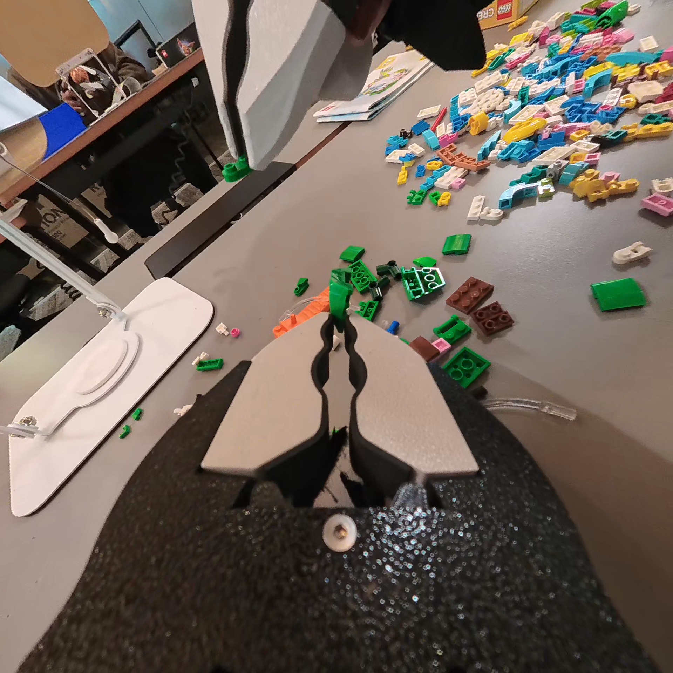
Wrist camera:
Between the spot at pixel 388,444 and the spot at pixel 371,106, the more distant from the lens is the spot at pixel 371,106.
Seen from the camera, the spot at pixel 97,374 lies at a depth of 0.28 m.
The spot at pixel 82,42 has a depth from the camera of 1.02 m.
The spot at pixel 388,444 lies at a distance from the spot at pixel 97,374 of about 0.32 m.
